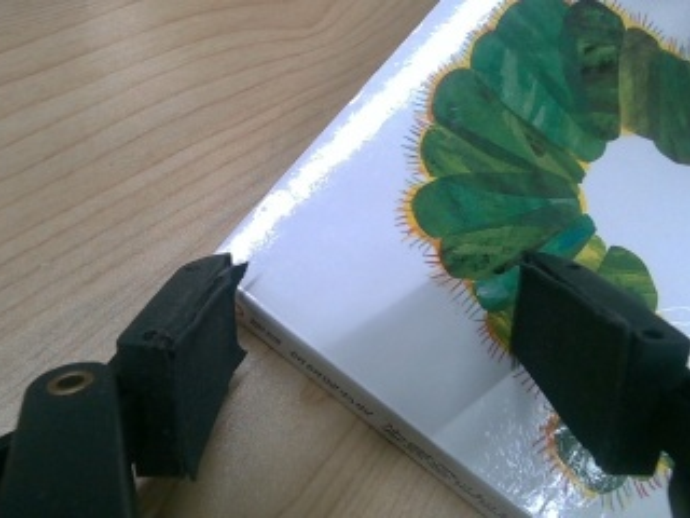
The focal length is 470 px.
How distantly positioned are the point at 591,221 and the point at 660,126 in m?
0.03

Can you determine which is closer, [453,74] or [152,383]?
[152,383]

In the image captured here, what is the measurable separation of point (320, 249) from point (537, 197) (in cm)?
5.0

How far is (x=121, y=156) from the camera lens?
127mm

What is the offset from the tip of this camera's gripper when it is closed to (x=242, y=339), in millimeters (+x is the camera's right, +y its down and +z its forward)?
(-30, 12, 0)

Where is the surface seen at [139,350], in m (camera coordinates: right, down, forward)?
(-0.028, 0.013, 0.063)

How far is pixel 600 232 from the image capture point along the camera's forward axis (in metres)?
0.10

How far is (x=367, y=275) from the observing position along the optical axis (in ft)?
0.31

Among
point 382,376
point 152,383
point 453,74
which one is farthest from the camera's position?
point 453,74

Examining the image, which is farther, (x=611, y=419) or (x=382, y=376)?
(x=382, y=376)

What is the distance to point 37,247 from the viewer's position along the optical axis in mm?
109

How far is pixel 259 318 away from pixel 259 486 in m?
0.04

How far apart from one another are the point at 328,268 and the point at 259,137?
0.07 metres

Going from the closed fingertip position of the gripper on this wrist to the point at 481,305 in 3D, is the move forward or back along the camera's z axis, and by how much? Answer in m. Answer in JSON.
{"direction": "back", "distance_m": 0.018}

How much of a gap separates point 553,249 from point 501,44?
0.174 feet

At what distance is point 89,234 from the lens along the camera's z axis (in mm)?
115

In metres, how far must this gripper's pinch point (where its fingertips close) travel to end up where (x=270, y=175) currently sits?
0.05

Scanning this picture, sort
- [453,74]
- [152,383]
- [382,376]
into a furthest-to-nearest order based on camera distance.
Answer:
[453,74]
[382,376]
[152,383]

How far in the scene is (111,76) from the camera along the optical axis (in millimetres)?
138

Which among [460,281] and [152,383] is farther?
[460,281]

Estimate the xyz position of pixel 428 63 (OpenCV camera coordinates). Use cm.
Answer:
(1.9, -4.5, 11.0)

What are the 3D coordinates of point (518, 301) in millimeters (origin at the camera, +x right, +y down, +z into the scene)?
(34, 8, 93)

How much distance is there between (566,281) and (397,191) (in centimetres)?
3.7

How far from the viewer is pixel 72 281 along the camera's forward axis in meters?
0.11

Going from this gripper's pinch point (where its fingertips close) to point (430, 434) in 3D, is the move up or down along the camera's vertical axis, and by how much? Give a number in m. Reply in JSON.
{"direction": "down", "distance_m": 0.025}

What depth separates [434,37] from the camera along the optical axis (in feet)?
0.37

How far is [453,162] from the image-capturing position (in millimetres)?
103
